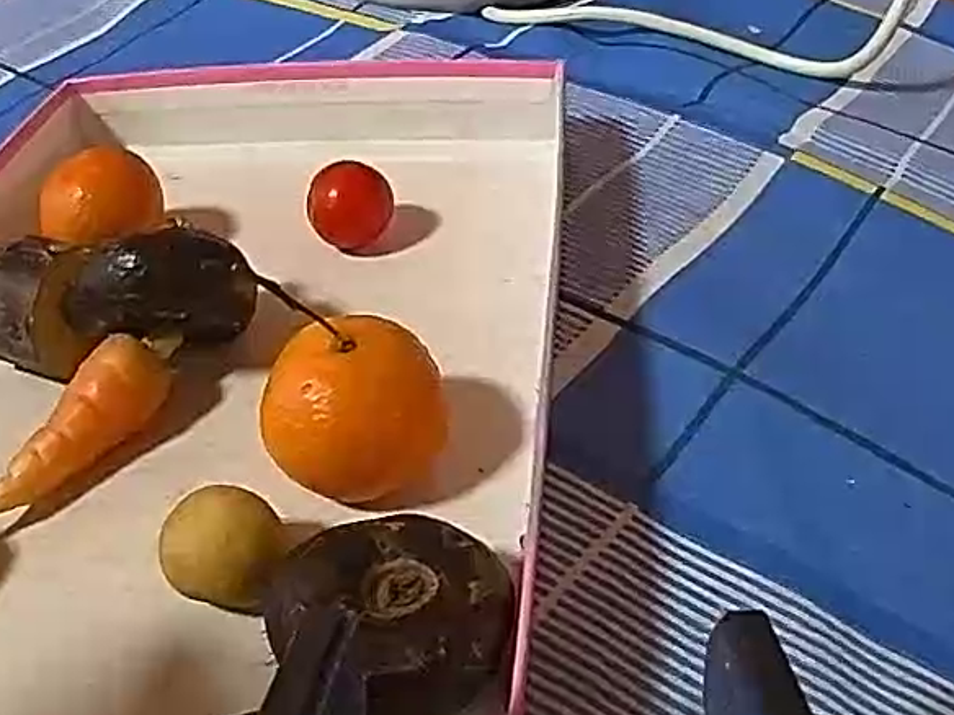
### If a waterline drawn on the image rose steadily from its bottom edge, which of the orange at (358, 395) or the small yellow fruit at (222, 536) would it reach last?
the orange

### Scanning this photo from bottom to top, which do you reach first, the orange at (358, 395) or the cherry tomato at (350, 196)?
the orange

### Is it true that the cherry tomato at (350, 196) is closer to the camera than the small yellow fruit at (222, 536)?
no

